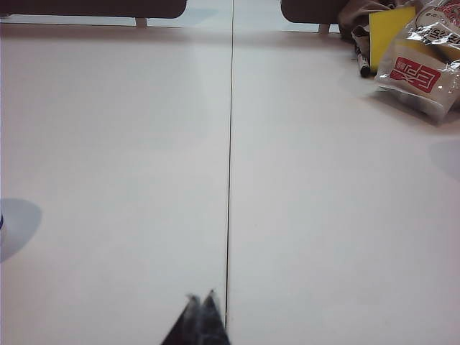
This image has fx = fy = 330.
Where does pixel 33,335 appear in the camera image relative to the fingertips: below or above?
below
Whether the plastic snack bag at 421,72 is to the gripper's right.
yep
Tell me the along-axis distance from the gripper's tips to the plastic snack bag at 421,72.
36.3 centimeters
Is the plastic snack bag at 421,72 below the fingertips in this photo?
nope
